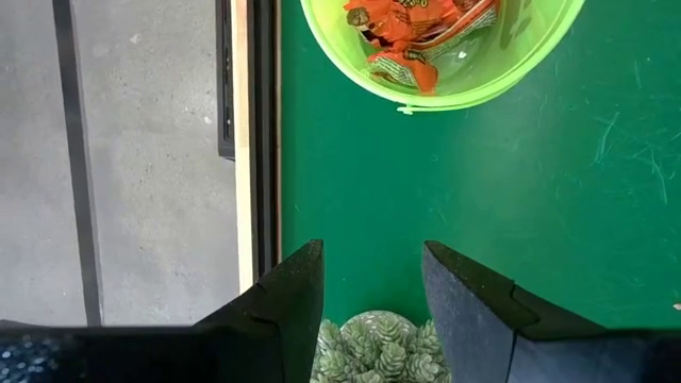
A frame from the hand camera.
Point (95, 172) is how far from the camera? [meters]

1.345 meters or so.

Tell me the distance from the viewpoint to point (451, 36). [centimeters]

About 25.4 centimeters from the camera.

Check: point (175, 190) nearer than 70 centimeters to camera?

nope

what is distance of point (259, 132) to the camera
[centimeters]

Approximately 31.3 centimeters.

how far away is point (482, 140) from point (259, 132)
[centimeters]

19.6 centimeters

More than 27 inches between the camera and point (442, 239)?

nope

